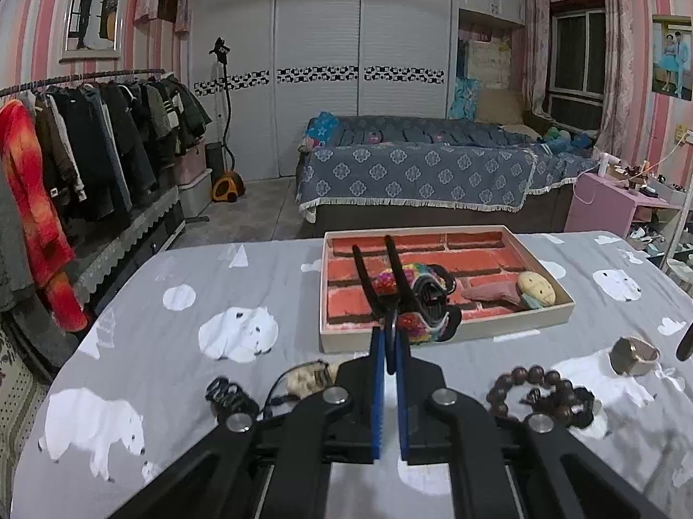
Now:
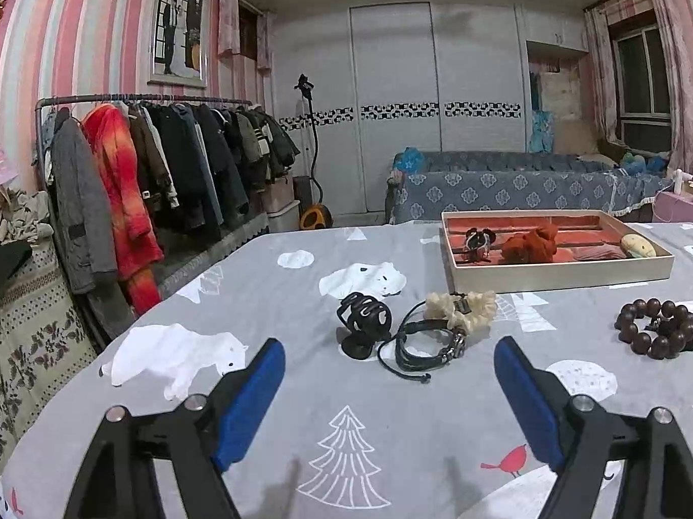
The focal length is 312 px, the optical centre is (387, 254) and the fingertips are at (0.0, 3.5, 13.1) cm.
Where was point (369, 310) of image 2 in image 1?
[230, 403]
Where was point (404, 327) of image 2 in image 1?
[270, 401]
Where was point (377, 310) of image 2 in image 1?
[236, 403]
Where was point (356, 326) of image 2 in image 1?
[219, 417]
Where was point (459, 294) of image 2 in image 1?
[323, 360]
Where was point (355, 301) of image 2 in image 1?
[218, 391]
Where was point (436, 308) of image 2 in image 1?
[293, 391]
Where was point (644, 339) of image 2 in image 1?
[513, 420]
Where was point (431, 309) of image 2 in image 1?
[290, 390]
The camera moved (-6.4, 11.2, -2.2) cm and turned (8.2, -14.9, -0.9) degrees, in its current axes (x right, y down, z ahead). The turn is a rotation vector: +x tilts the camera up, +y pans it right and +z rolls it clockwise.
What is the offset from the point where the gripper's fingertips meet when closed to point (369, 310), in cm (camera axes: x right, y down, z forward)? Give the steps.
Match in image 1: (230, 403)
Lens distortion: too large to triangulate
Depth ≈ 25.5 cm
Right of the camera = (x − centre x) × depth / focal length = (369 − 387) × 25.5 / 312 = -1.5 cm
Down from the camera = (y − centre y) × depth / focal length = (310 − 254) × 25.5 / 312 = 4.6 cm
From the fingertips = (right, down, depth) − fingertips = (-1.5, 4.6, 25.5) − (0.0, 3.5, 13.1) = (-1.5, 1.1, 12.4) cm
Is that point where the fingertips would close? no
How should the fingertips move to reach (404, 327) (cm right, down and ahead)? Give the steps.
Match in image 1: (270, 401)
Lens distortion: too large to triangulate
Depth ≈ 28.8 cm
Right of the camera ≈ 1.6 cm
Down from the camera ≈ 6.9 cm
From the fingertips = (right, down, depth) − fingertips = (1.6, 6.9, 28.8) − (0.0, 3.5, 13.1) = (1.6, 3.4, 15.7) cm
Is that point where the fingertips would close? no
